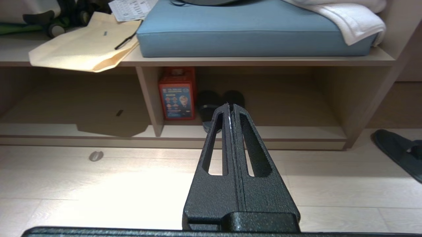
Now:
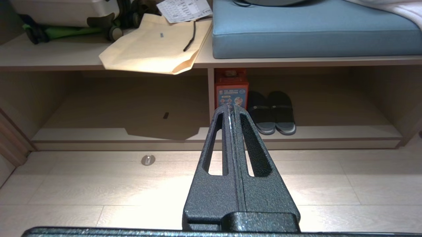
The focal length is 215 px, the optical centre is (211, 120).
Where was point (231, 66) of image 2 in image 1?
[158, 64]
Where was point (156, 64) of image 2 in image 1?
[80, 61]
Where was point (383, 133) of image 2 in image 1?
[329, 135]
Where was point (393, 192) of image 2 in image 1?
[329, 193]
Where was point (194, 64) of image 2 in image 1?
[121, 62]
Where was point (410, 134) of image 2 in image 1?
[354, 136]
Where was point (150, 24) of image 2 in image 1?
[98, 22]
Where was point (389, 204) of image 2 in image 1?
[322, 206]
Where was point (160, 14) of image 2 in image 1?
[110, 13]
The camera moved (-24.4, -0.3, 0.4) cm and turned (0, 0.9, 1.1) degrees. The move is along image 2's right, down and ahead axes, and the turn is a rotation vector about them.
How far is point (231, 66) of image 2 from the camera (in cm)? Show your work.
Same point in image 1: (158, 64)
Lens distortion: small
Corrected for the turn = (158, 64) rotated by (0, -0.9, -1.1) degrees = (153, 65)
Shift in x = 153 − 231 = -78 px
Pixels from centre = 153 − 211 = -58 px
Depth = (focal length × move right − pixels from centre × move ahead) ÷ shift = (215 × (-24.4) − (-58) × 0.4) ÷ (-78) = (-5246 − (-23.2)) ÷ (-78) = -5222.8 ÷ (-78) = 67.0 cm
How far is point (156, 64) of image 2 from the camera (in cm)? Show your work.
Same point in image 1: (80, 61)
Lens distortion: small
Corrected for the turn = (80, 61) rotated by (0, -0.9, -1.1) degrees = (74, 63)
Shift in x = 74 − 156 = -82 px
Pixels from centre = 74 − 211 = -137 px
Depth = (focal length × move right − pixels from centre × move ahead) ÷ shift = (215 × (-24.4) − (-137) × 0.4) ÷ (-82) = (-5246 − (-54.8)) ÷ (-82) = -5191.2 ÷ (-82) = 63.3 cm
